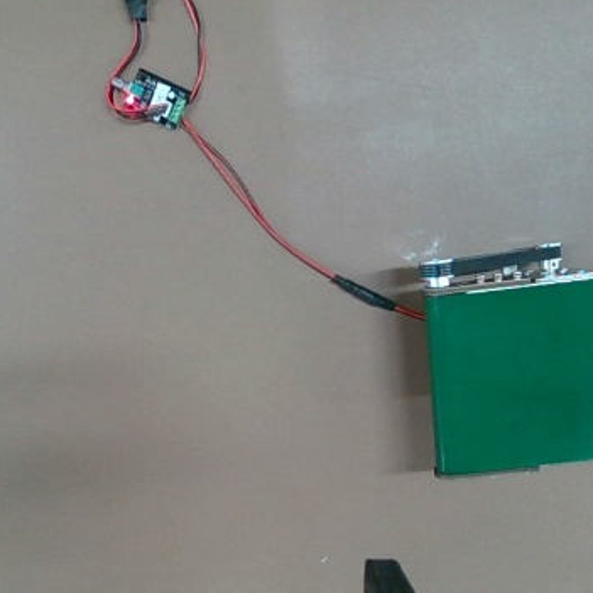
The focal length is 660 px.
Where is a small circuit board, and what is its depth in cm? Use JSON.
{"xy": [164, 102], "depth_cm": 55.0}
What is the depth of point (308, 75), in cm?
55.1
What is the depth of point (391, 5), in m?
0.54
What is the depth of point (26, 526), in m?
0.63
